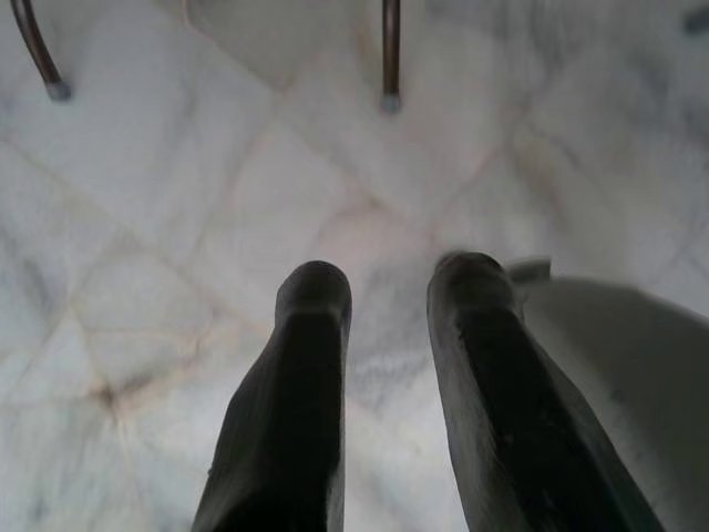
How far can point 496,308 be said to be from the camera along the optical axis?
0.247ft

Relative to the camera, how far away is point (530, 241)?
1.826 feet

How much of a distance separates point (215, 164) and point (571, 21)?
0.466 metres

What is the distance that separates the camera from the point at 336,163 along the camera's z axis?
1.823 ft

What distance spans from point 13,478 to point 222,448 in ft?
2.348

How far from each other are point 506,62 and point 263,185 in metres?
0.333

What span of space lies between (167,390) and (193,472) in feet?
0.368

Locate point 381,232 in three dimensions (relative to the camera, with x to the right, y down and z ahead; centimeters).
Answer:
(2.8, -4.0, 56.0)

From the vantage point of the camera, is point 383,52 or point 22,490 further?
point 22,490

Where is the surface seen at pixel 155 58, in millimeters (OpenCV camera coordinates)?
(-252, -255, 555)

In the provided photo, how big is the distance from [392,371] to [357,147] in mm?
282

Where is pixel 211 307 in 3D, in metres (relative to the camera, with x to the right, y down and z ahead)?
(-0.187, 0.054, 0.570)

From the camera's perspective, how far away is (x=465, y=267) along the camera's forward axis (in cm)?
8.8

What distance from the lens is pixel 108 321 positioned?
574 millimetres

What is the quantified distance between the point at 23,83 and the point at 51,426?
1.429 ft

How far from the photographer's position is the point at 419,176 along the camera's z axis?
1.820ft

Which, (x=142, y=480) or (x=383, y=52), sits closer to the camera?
(x=383, y=52)

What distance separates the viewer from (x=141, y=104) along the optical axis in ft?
1.828

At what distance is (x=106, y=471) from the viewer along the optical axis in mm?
582

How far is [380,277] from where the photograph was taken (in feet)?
1.846
